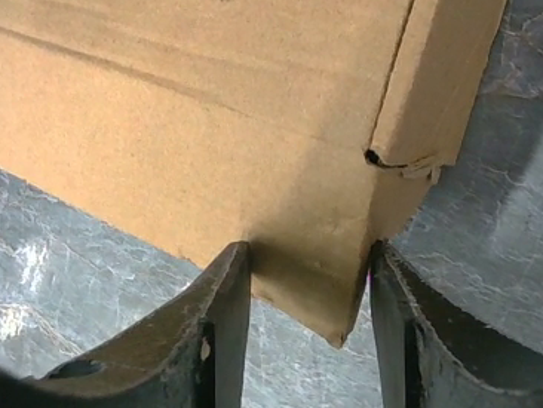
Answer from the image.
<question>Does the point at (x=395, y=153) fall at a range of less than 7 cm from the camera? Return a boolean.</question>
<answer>false</answer>
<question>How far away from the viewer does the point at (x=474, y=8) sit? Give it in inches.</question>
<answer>It's roughly 5.0 in from the lens.</answer>
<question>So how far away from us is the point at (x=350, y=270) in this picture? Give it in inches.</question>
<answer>It's about 5.3 in away.</answer>
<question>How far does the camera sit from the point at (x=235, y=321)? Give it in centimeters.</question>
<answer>11.7 cm from the camera.</answer>
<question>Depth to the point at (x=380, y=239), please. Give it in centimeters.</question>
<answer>It's about 13.8 cm away.</answer>
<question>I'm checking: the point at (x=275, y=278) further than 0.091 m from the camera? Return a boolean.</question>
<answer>true</answer>
